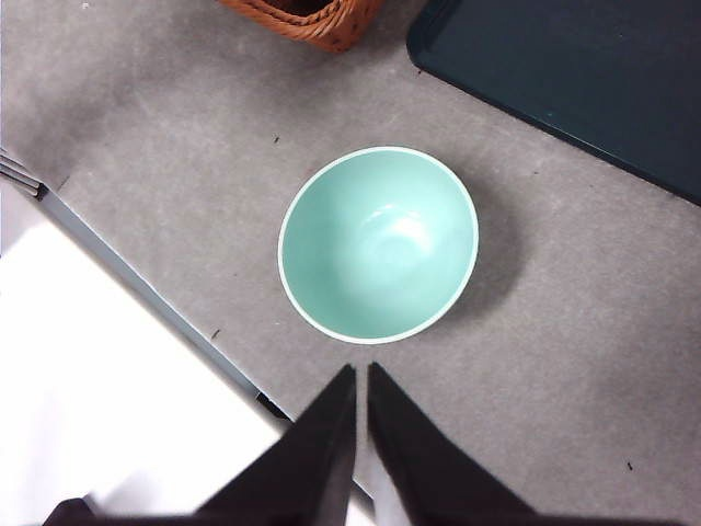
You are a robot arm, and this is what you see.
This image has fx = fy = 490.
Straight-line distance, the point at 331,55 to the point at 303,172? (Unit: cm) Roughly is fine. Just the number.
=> 10
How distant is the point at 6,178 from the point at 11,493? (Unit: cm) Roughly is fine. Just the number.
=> 27
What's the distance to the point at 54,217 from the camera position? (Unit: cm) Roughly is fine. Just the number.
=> 44
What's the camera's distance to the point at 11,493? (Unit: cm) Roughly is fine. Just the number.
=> 37
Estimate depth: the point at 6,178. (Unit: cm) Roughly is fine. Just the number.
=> 46
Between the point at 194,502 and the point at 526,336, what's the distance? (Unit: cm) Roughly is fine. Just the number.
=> 24
